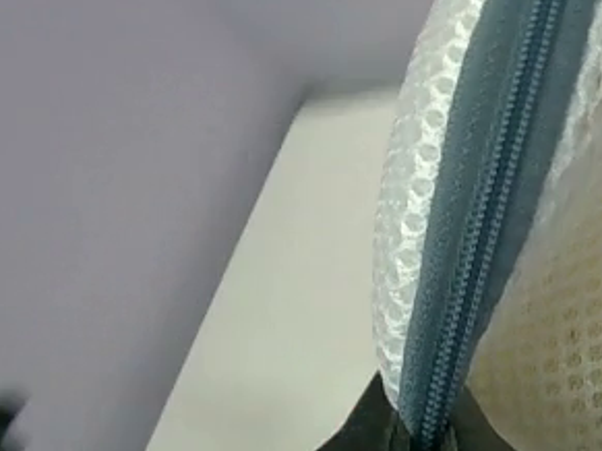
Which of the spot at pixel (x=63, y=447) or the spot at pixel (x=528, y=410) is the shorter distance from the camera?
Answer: the spot at pixel (x=528, y=410)
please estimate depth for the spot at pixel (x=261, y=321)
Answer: 845mm
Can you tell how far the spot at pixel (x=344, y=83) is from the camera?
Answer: 944mm
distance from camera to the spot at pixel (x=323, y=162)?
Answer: 910mm
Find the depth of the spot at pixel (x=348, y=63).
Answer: 899mm
